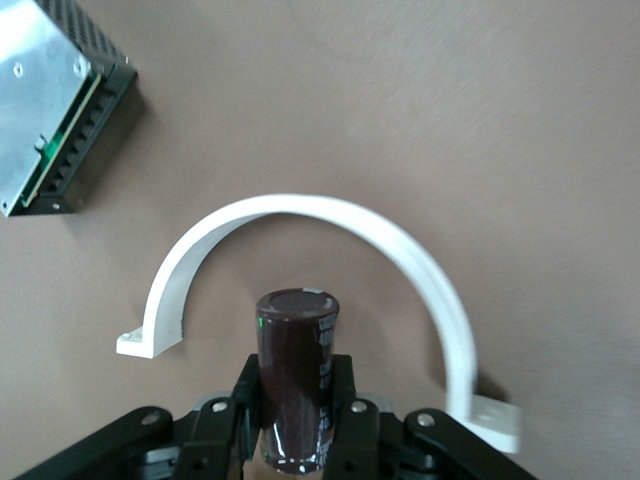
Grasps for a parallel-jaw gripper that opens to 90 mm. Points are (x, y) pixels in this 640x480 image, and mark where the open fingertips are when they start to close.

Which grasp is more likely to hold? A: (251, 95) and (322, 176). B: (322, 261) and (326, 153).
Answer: B

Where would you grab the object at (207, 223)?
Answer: [[307, 237], [311, 171]]

